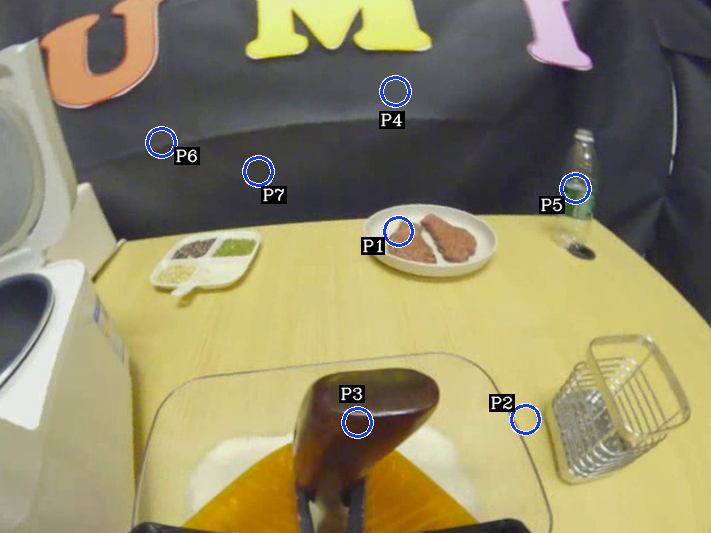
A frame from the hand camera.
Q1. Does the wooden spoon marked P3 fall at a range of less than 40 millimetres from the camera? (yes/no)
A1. No.

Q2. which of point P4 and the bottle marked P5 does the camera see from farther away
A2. point P4

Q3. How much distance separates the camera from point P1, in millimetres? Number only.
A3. 565

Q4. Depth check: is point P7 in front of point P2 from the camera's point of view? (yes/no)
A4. No.

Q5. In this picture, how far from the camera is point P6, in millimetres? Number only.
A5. 598

